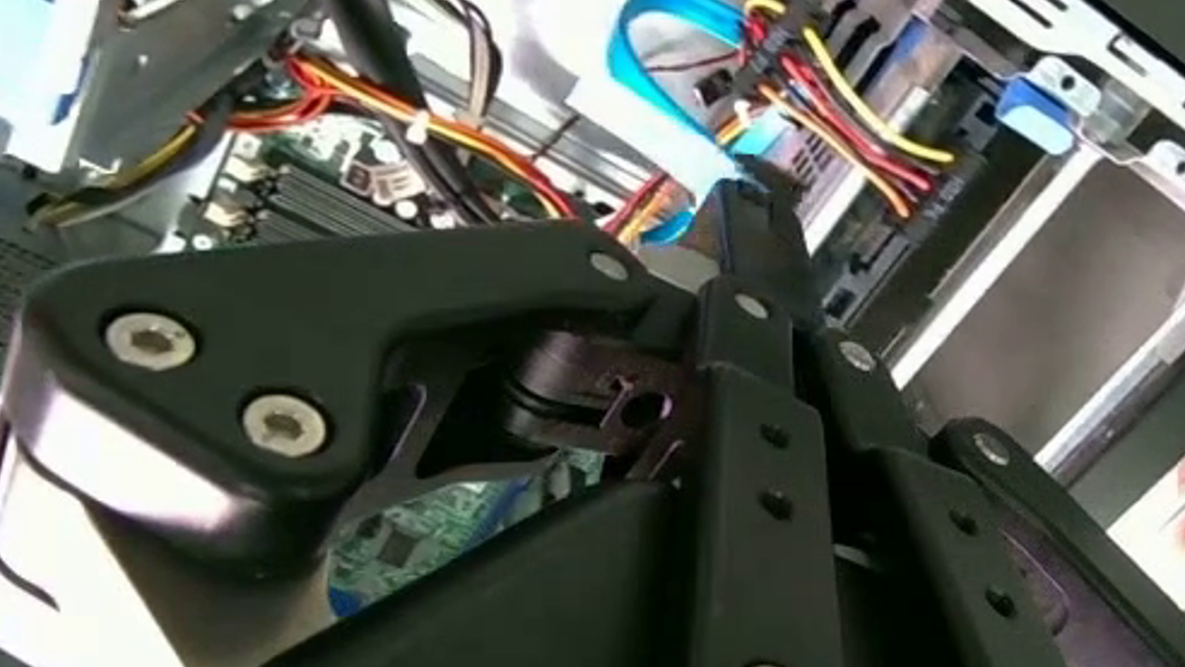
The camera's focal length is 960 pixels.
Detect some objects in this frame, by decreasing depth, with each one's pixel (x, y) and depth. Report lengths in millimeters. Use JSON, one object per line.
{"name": "green circuit board", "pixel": [396, 547], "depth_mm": 437}
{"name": "red and yellow wires", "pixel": [323, 83], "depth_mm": 260}

